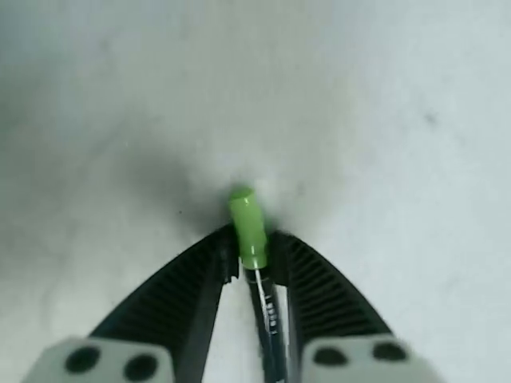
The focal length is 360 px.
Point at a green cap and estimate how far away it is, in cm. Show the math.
Location: (249, 223)
Opposite edges: (240, 189), (259, 268)
Apparent size = √((259 - 240)² + (268 - 189)²) = 81 px
True size ≈ 3.0 cm
Distance = focal length · true size / apparent size = 360 · 3.0 / 81 = 13.3 cm
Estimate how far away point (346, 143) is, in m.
0.131
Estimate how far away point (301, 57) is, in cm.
12.0
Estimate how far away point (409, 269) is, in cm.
15.0
